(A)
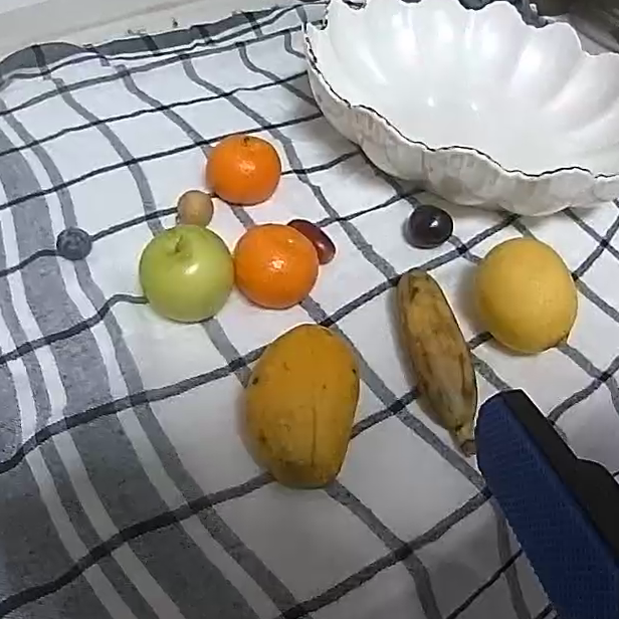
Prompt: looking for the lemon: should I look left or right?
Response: right

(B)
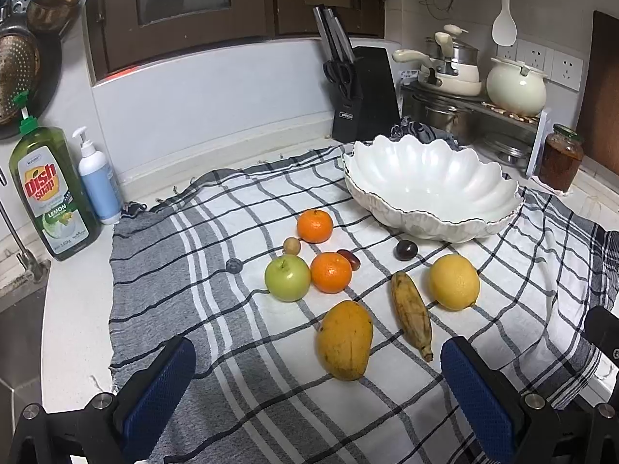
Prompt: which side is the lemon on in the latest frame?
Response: right

